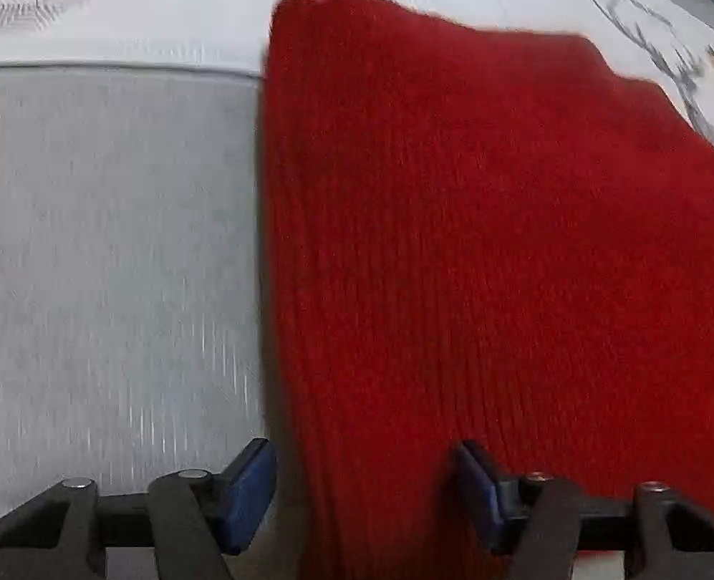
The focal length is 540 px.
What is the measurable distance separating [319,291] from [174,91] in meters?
0.129

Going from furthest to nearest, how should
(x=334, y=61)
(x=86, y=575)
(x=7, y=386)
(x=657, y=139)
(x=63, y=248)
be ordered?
(x=657, y=139)
(x=334, y=61)
(x=63, y=248)
(x=7, y=386)
(x=86, y=575)

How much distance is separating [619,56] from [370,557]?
0.453 meters

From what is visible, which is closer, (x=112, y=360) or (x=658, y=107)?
(x=112, y=360)

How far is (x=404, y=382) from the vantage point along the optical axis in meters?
0.183

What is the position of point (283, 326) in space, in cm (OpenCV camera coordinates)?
(-2.6, 1.3, 19.1)

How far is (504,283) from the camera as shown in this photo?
0.708 ft

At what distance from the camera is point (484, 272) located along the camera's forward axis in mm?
214

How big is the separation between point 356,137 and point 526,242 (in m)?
0.090

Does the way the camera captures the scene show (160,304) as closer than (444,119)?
Yes

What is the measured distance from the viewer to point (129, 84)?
229 millimetres

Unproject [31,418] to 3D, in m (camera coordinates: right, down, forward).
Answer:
(-0.120, 0.045, 0.167)

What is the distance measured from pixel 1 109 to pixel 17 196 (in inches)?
2.06

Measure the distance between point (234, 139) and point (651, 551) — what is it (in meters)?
0.228

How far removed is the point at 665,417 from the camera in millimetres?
224

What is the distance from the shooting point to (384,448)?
17.0 cm

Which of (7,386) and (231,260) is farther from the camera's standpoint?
(231,260)

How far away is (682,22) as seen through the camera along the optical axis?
52.5 cm

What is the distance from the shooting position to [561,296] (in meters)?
0.231

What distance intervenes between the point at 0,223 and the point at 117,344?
0.076 meters

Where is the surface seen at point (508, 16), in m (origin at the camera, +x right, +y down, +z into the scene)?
(0.114, -0.212, 0.361)

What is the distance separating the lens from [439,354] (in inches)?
7.53

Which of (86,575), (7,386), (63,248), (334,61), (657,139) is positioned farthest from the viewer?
(657,139)
